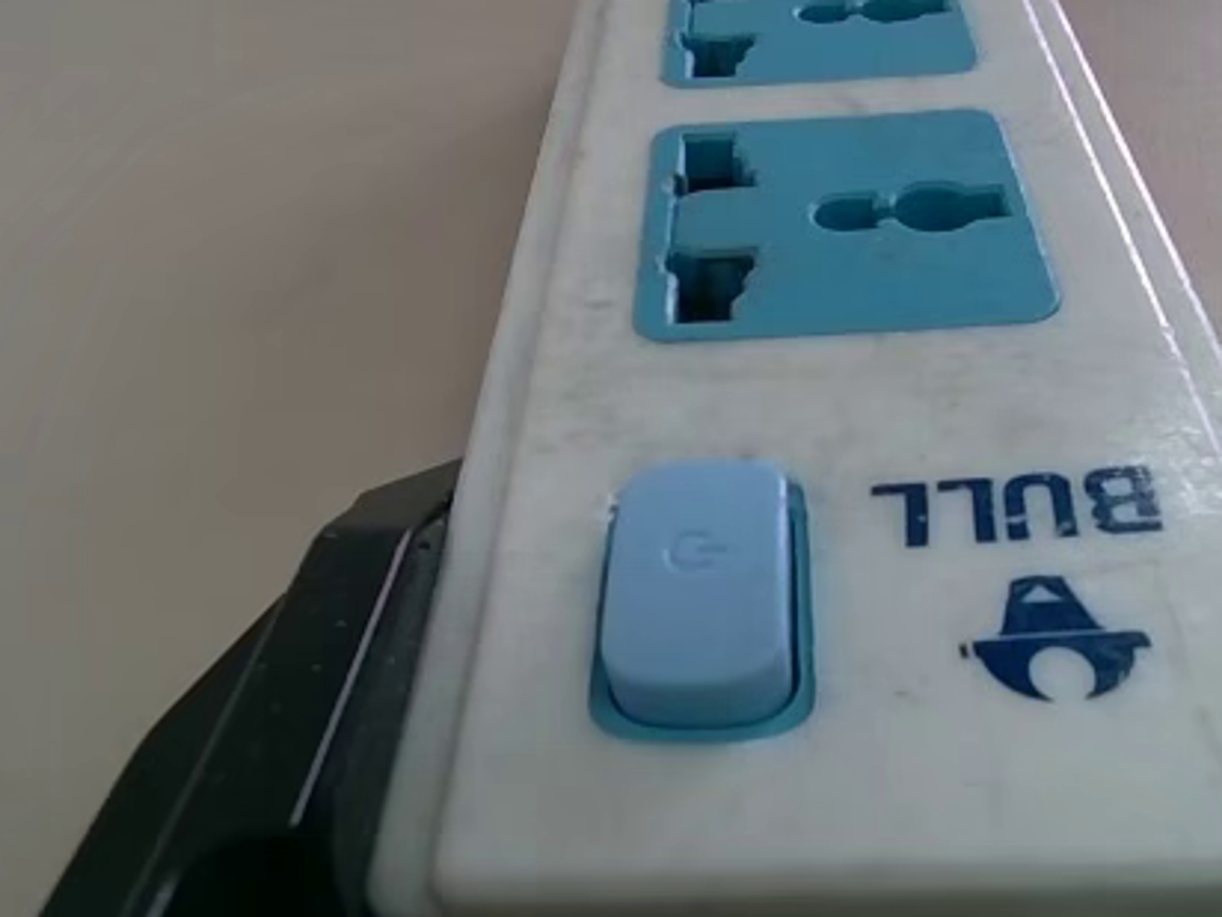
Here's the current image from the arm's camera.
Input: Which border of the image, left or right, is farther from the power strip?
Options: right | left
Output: left
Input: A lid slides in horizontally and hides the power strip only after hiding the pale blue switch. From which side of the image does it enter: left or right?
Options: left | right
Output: left
